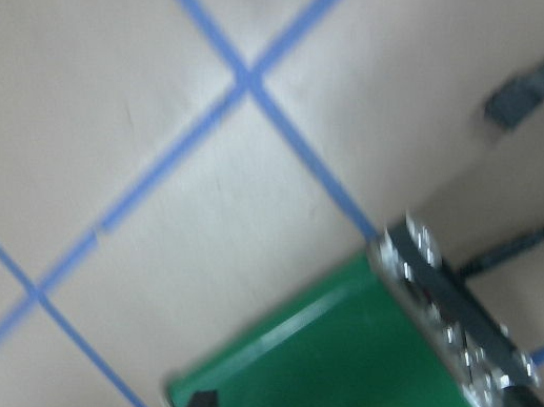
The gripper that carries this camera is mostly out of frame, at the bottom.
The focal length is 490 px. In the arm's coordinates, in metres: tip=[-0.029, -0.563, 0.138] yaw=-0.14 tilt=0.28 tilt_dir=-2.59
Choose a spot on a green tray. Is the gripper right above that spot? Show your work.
Green tray: at (333, 385)
Spot straight below the gripper: (380, 298)
Gap right in the image ≈ -0.024 m
Gap up in the image ≈ -0.052 m
Image right, in the arm's axes = (cos(yaw), sin(yaw)) = (cos(-0.14), sin(-0.14)) = (0.990, -0.140)
Image up, in the arm's axes = (-sin(yaw), cos(yaw)) = (0.140, 0.990)
Move = gap right · image right + gap up · image up = -0.024 · (0.990, -0.140) + (-0.052) · (0.140, 0.990) = (-0.031, -0.048) m
Target = tip + move = (-0.029, -0.563) + (-0.031, -0.048) = (-0.060, -0.611) m
Length of the move = √((-0.031)² + (-0.048)²) = 0.057 m
Lined up (within 0.02 m)? 0.057 ≥ 0.02, so no
